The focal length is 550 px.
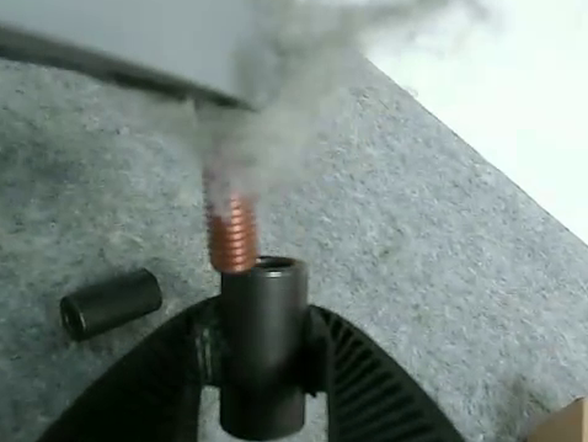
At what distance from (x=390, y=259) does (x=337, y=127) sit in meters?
0.112

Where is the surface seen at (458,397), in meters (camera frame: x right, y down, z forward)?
(0.077, 0.082, 0.262)

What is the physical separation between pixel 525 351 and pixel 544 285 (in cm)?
7.2

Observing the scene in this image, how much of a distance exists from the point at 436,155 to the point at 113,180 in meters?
0.250

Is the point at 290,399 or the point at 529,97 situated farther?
the point at 529,97

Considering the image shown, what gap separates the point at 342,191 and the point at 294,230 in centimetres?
5.6

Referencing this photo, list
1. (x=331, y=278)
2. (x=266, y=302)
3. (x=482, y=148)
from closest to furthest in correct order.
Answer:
(x=266, y=302) → (x=331, y=278) → (x=482, y=148)

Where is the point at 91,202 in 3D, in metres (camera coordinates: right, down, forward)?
(-0.088, -0.008, 0.241)

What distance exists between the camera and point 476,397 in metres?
0.268

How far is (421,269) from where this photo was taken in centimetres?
31.5

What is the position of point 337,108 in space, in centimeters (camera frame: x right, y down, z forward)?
(3.1, -8.0, 39.5)

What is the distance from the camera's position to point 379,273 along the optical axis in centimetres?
29.5

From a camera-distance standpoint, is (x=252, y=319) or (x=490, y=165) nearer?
(x=252, y=319)

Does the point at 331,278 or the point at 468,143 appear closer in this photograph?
the point at 331,278

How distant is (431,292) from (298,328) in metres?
0.203

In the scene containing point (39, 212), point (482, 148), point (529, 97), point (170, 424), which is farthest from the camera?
point (482, 148)

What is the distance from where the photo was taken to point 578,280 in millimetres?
388

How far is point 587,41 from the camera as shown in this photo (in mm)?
379

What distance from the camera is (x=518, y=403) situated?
0.279 m

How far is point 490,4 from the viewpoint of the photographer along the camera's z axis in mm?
406

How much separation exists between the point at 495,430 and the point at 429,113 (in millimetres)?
274

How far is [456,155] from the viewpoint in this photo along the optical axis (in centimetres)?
43.1

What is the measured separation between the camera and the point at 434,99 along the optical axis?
45.6 cm
